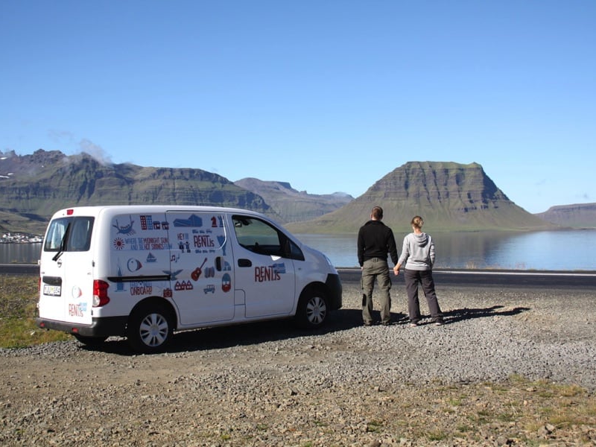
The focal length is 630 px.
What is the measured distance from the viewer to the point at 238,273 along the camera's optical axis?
992cm

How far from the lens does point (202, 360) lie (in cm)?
847

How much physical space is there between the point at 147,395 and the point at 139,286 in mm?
2667

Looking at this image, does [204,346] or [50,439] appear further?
[204,346]

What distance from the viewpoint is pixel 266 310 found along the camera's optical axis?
405 inches

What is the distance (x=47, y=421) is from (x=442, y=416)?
3511 mm

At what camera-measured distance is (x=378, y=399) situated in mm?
6151

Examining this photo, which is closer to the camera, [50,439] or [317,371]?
[50,439]

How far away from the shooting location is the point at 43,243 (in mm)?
9684

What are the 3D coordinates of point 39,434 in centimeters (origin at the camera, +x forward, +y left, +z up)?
(529, 217, -177)

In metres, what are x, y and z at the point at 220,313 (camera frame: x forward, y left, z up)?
(9.71, 1.19, -1.39)

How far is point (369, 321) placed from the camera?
11.2 m

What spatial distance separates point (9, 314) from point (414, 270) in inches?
349

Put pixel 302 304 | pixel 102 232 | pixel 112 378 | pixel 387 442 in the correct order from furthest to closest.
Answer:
pixel 302 304 → pixel 102 232 → pixel 112 378 → pixel 387 442

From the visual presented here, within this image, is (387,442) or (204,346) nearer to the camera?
(387,442)

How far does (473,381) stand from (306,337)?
146 inches

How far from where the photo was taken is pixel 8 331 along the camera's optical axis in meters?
11.7

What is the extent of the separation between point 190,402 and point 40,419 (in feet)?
4.47

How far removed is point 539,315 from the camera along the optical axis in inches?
468

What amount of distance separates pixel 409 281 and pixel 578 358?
356 centimetres

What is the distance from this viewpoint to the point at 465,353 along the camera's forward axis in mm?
8689

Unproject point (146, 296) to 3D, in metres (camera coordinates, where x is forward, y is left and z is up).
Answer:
(8.96, 2.16, -1.04)

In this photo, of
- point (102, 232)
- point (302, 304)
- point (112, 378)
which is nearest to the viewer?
point (112, 378)
